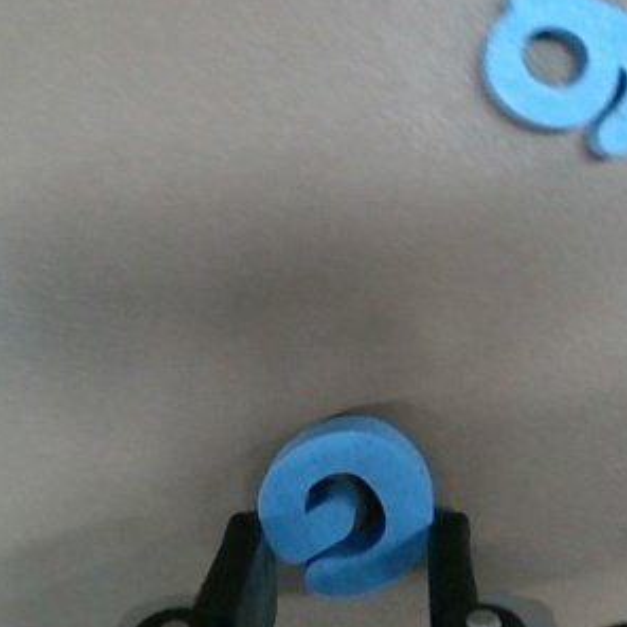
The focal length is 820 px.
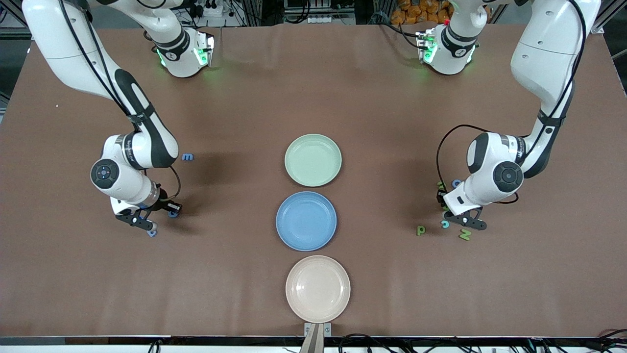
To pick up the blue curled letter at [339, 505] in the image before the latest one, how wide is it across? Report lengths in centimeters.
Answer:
Around 3 centimetres
